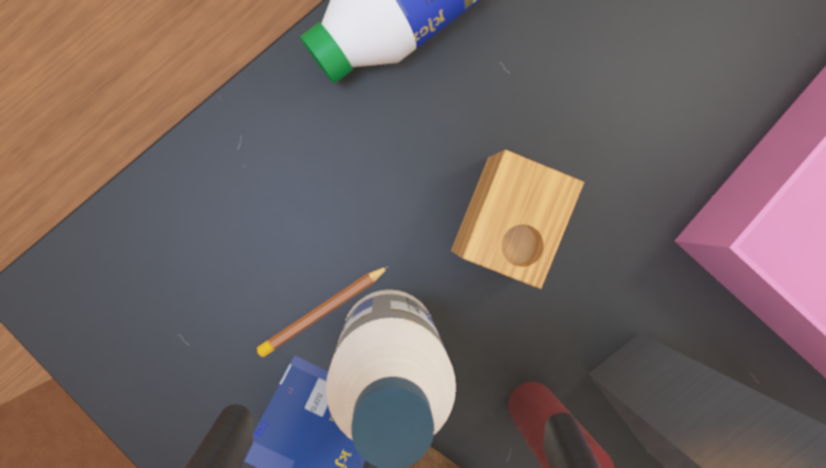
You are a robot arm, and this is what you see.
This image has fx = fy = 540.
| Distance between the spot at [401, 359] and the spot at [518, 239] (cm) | 11.6 |
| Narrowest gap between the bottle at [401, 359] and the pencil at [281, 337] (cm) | 0.4 |
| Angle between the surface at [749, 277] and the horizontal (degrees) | 90 |
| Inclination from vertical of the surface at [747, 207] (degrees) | 0 |
